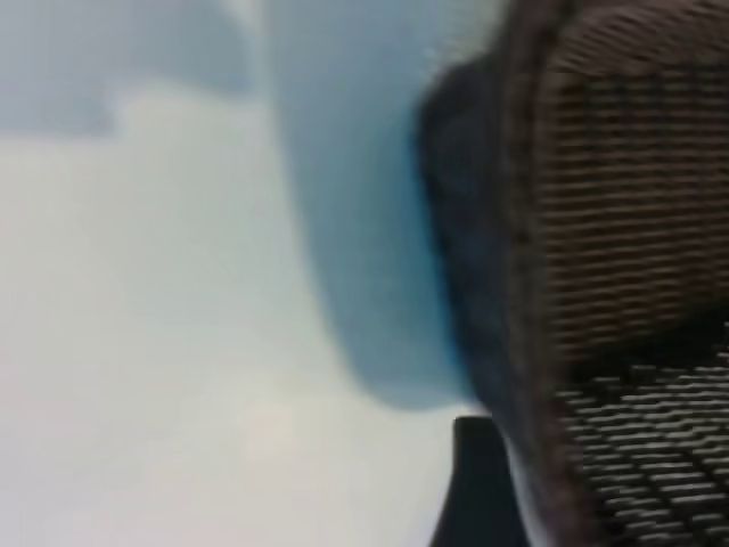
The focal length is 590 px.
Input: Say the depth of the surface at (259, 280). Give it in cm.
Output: 23.6 centimetres.
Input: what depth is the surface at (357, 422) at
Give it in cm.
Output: 27.7 centimetres.
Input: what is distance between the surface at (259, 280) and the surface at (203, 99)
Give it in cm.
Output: 7.2 centimetres.
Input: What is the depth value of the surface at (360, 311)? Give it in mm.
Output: 261 millimetres.
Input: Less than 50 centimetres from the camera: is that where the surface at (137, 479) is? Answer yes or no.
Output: Yes.
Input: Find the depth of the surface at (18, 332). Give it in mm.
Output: 201 millimetres.
